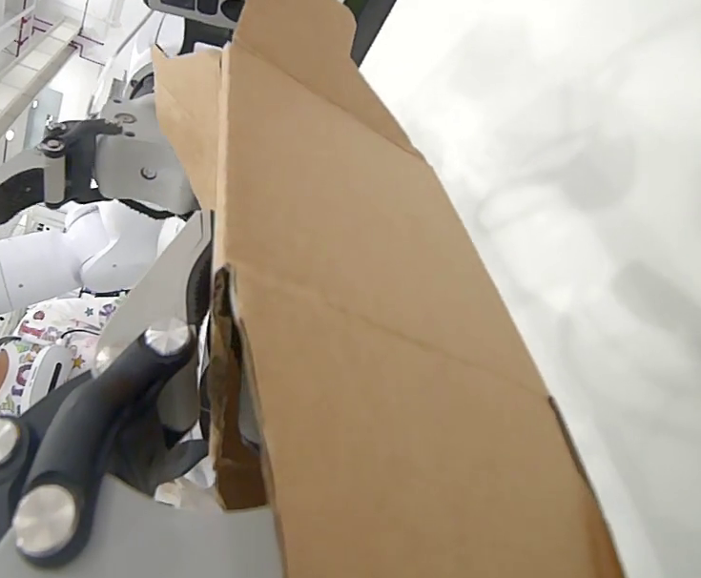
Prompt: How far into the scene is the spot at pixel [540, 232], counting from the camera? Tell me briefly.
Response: 0.309 metres, roughly.

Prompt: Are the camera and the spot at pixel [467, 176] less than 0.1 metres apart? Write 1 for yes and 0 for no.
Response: 0

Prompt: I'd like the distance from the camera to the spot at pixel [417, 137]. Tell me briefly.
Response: Approximately 0.432 metres.

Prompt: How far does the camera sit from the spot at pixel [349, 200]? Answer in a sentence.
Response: It's 0.086 metres away.

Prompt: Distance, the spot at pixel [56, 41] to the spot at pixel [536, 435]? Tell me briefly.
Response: roughly 7.342 metres

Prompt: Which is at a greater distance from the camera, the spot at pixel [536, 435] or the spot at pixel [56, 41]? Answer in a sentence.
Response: The spot at pixel [56, 41] is deeper.

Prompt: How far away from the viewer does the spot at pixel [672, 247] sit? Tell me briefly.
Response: Roughly 0.244 metres.

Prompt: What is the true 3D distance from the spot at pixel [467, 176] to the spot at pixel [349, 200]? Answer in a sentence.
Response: It's about 0.306 metres.

